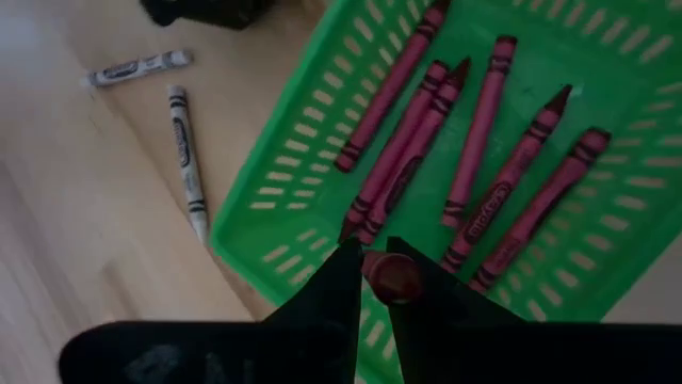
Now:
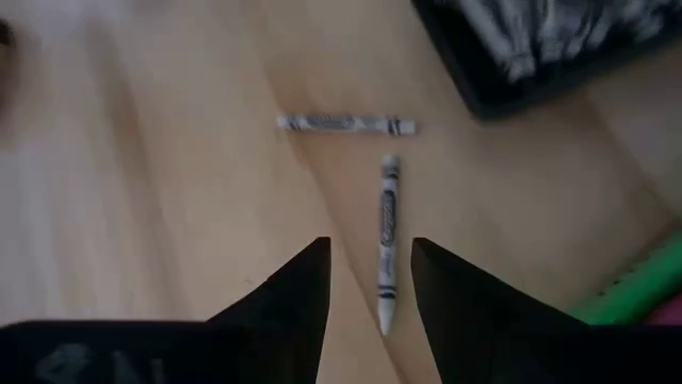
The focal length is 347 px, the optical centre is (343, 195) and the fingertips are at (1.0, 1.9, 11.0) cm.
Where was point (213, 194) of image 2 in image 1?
[49, 164]
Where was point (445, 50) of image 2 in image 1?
out of view
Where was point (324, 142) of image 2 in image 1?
[126, 90]
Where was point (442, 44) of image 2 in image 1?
out of view
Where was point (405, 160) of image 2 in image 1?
[188, 87]
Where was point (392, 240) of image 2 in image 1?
[188, 160]
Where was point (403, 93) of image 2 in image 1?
[173, 30]
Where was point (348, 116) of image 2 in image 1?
[135, 62]
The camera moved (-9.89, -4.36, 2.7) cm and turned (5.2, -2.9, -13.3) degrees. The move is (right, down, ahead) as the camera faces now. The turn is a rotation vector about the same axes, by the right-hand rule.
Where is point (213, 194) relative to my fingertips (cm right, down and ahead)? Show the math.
Match in image 1: (49, 164)
Lens distortion: small
With the camera's turn undone = (49, 164) rotated by (-5.2, 2.9, 13.3) degrees = (92, 135)
Disparity in x = 92 - 213 = -121 px
Pixels from centre = 92 - 343 = -251 px
Depth = (focal length · move right - pixels from centre · move ahead) / disparity = (347 · (-9.89) - (-251) · 2.7) / (-121) = (-3431.83 - (-677.7)) / (-121) = -2754.13 / (-121) = 22.8 cm
Right of the camera = (x - centre x) · depth / focal length = (213 - 343) · 22.8 / 347 = -8.5 cm
Down from the camera = (y - centre y) · depth / focal length = (194 - 195) · 22.8 / 347 = -0.1 cm
Offset = (right, down, depth) - fingertips = (-8.5, -0.1, 22.8) - (1.0, 1.9, 11.0) = (-9.5, -2.0, 11.8) cm
Between the fingers? no
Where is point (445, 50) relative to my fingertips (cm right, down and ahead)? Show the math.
Match in image 1: out of view, so can't triangulate
Depth ≈ 13.0 cm
Right of the camera = (x - centre x) · depth / focal length = (445 - 343) · 13.0 / 347 = 3.8 cm
Down from the camera = (y - centre y) · depth / focal length = (50 - 195) · 13.0 / 347 = -5.4 cm
Offset = (right, down, depth) - fingertips = (3.8, -5.4, 13.0) - (1.0, 1.9, 11.0) = (2.8, -7.3, 2.0) cm
Between the fingers? no
